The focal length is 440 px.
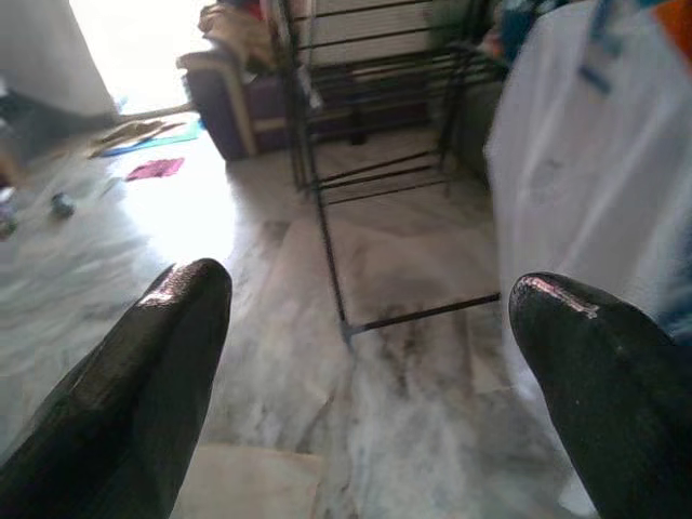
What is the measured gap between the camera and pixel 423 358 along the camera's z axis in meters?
1.03

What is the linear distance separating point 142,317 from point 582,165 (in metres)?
0.54

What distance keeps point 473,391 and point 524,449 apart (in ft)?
0.49

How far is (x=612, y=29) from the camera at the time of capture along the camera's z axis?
0.44m

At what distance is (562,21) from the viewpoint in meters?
0.49

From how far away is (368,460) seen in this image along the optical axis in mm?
850

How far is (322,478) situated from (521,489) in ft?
1.19

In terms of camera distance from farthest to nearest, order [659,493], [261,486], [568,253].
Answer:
[261,486] > [568,253] > [659,493]

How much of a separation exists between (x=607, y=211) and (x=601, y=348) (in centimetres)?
48.2

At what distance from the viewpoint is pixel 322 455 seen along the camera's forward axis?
2.845ft

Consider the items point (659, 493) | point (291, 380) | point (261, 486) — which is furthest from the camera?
point (291, 380)

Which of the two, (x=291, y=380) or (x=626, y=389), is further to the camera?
(x=291, y=380)

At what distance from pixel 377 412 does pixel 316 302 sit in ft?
1.27

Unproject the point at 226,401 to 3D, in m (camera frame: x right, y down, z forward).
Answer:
(-0.278, 0.323, 0.990)

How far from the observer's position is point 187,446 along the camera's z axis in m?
0.08

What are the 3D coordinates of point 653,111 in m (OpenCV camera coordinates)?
(0.292, -0.141, 0.423)

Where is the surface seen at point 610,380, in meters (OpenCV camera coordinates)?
(0.040, 0.019, 0.067)

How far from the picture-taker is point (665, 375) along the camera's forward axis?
2.38 inches

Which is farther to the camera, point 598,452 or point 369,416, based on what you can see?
point 369,416

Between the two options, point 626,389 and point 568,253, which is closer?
point 626,389

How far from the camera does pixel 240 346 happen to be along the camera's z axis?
1119mm

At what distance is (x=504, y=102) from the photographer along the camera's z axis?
584 mm

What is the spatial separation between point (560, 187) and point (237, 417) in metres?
0.78
